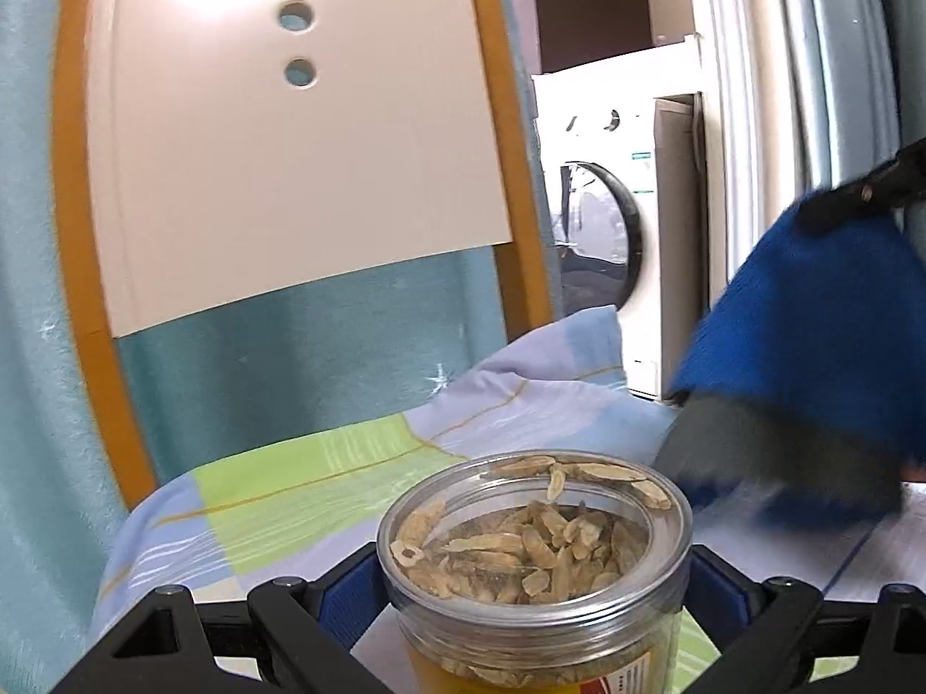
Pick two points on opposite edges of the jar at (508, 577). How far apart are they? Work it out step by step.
Physical size ≈ 6.8 cm
Endpoints: (384, 571), (685, 587)
Apparent size = √((685 - 384)² + (587 - 571)²) = 301 px
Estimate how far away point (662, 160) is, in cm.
126.3
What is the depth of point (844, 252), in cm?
21.5
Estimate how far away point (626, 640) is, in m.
0.11
